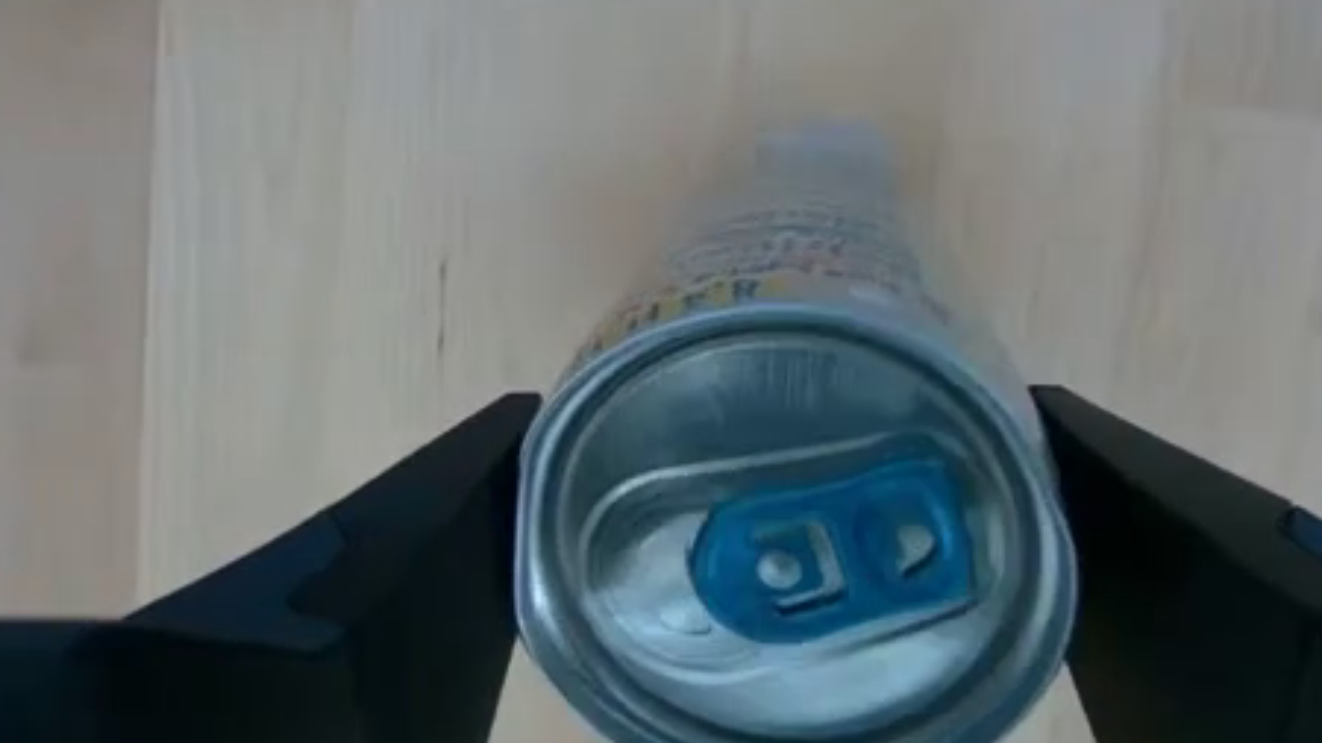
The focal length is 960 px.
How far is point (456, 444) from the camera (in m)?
0.09
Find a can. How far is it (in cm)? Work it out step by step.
Position in the image: (800, 582)
Edge pixels: (526, 646), (1009, 366)
Span in the image = sqrt((1009 - 526)^2 + (646 - 366)^2) = 558 px
Real span: about 5.4 cm
Distance = focal length * real span / span in the image = 960 * 5.4 / 558 = 9.3 cm
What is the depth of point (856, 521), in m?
0.09
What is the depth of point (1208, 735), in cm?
7.0
